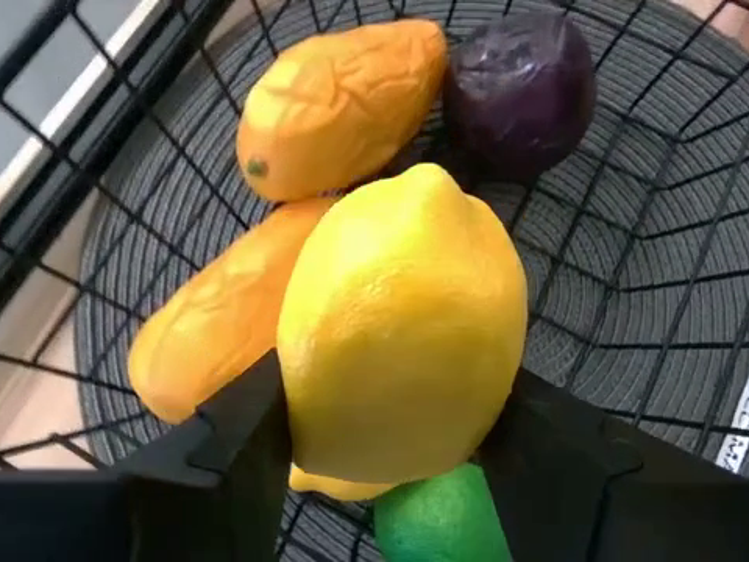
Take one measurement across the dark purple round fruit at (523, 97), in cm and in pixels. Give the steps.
Actual size ≈ 6.0 cm
Endpoints: (443, 97), (595, 97)
Size in pixels = 595 - 443 = 152 px
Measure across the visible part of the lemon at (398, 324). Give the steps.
Actual size ≈ 4.0 cm
Endpoints: (276, 343), (525, 306)
Size in pixels = √((525 - 276)² + (343 - 306)²) = 252 px
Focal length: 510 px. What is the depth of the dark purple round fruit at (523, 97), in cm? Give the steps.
Distance from the camera = focal length × actual size / size in pixels = 510 × 6.0 / 152 = 20.1 cm
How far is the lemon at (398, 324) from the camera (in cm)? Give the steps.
Distance from the camera = focal length × actual size / size in pixels = 510 × 4.0 / 252 = 8.1 cm
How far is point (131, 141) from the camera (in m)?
0.246
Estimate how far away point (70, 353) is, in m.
0.223
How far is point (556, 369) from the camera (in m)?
0.218
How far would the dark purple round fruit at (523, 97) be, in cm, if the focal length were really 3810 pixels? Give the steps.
Distance from the camera = focal length × actual size / size in pixels = 3810 × 6.0 / 152 = 150.4 cm
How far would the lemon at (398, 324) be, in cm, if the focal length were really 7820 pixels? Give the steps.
Distance from the camera = focal length × actual size / size in pixels = 7820 × 4.0 / 252 = 124.1 cm
